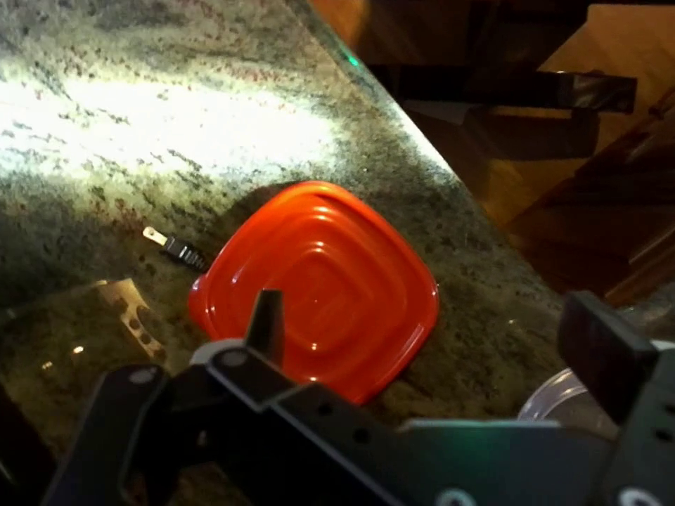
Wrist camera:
camera range to the red lid at pixel 326,281: 0.382 metres
more distant of the spot at pixel 512,128 / the black plug at pixel 181,251: the spot at pixel 512,128
measured distance the red lid at pixel 326,281 to the black plug at pixel 181,251: 0.110 metres
distance from camera to the spot at pixel 155,98: 0.393 metres
